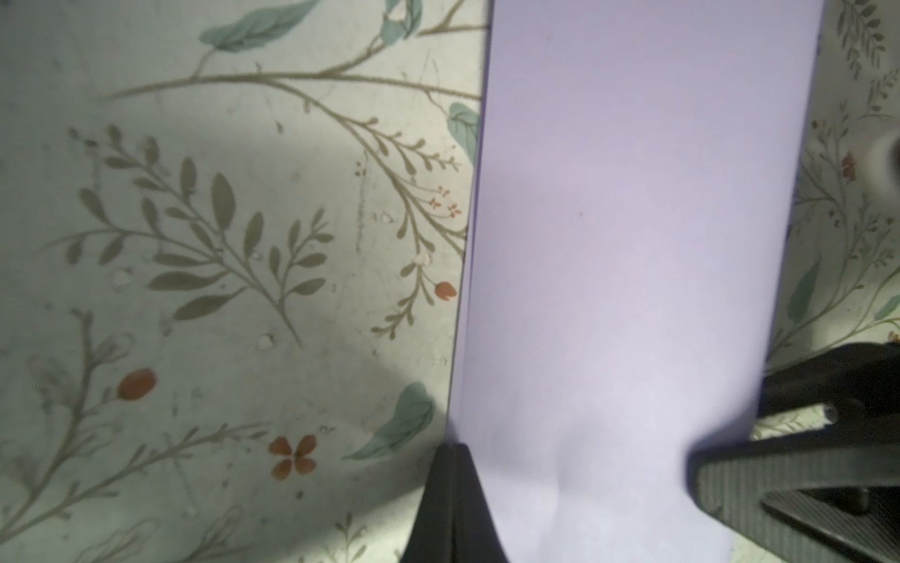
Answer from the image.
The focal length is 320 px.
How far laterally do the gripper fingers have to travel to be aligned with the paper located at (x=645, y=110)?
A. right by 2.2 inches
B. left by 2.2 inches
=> A
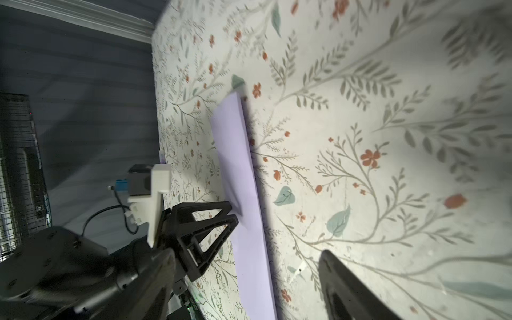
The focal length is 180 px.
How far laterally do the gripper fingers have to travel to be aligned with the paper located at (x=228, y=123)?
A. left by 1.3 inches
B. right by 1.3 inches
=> A
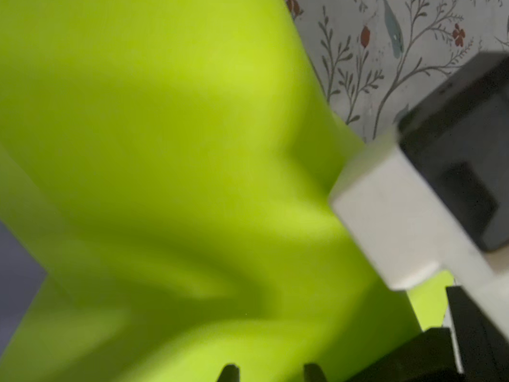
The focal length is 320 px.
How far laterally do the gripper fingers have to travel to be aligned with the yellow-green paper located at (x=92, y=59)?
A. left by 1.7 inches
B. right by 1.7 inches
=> A
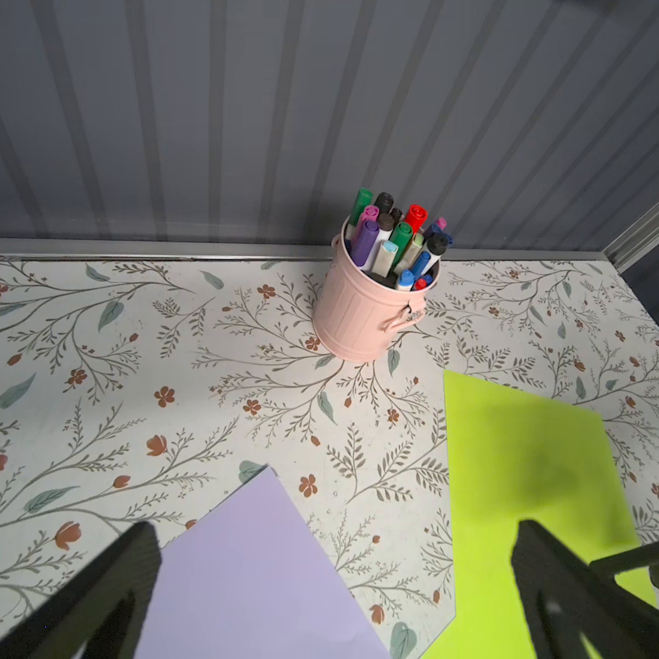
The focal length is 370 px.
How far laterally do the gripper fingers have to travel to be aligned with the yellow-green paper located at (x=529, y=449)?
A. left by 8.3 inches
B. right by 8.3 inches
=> B
